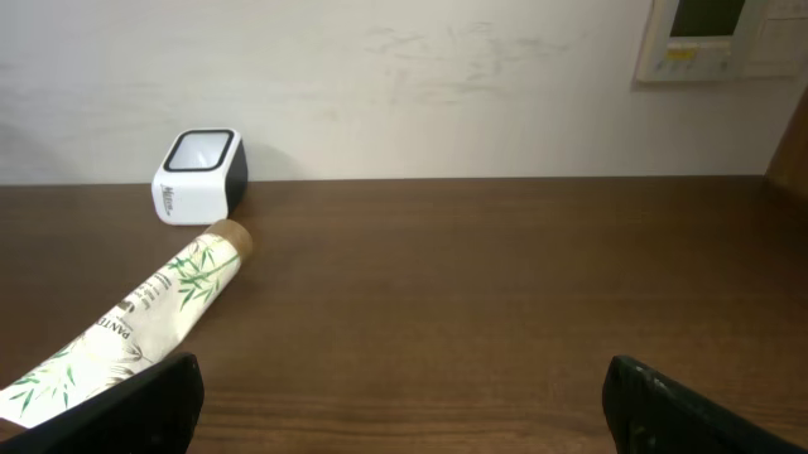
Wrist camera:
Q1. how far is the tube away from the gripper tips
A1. 28.0 cm

